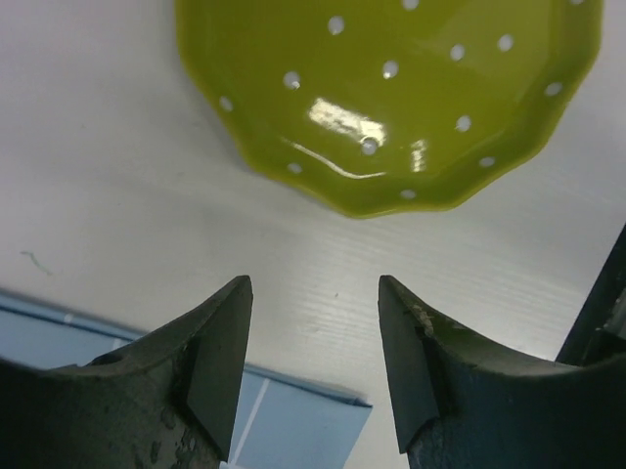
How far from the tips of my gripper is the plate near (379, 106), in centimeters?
Looks like 9.2 cm.
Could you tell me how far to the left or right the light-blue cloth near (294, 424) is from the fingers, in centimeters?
I'd say 1.2 cm to the left.
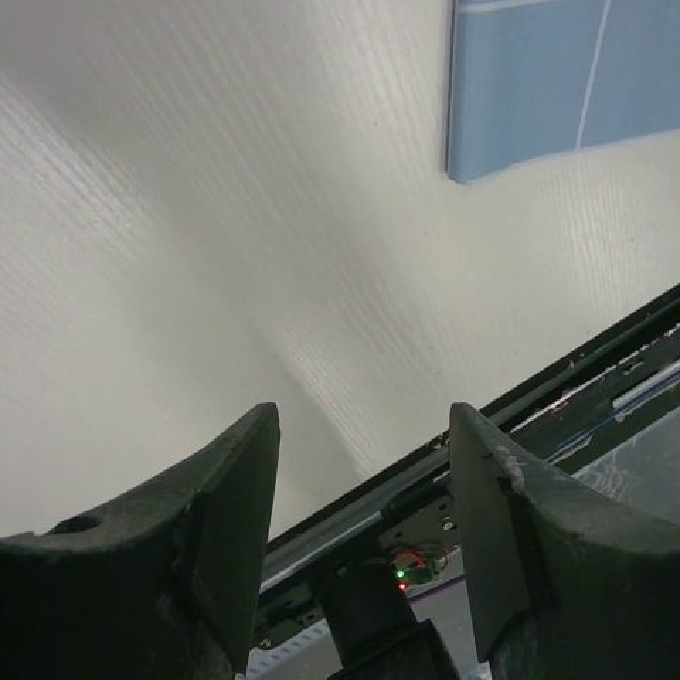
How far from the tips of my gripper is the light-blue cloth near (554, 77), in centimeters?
Looks like 19.3 cm.
